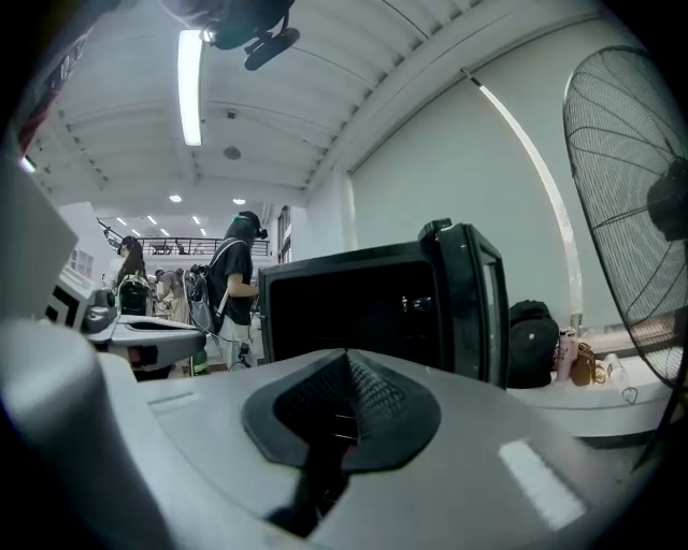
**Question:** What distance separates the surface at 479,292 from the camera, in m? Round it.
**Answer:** I'd estimate 0.15m.

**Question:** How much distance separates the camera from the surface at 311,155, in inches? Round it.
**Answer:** The depth is 77in.

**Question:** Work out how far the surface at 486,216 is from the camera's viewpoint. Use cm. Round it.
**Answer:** I'd say 79cm.

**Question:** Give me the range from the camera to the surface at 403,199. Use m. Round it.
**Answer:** I'd estimate 1.32m.

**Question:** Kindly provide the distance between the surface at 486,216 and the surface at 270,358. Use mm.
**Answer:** Estimated: 1251mm.

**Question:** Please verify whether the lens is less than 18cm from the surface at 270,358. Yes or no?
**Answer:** No.

